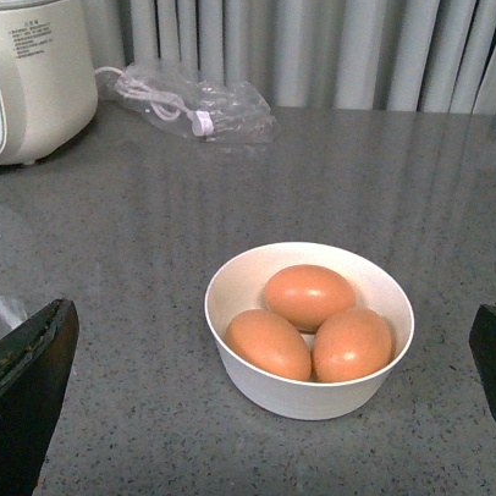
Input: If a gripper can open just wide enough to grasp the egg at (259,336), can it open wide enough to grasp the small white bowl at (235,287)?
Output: no
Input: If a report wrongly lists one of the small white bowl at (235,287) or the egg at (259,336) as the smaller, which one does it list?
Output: the small white bowl
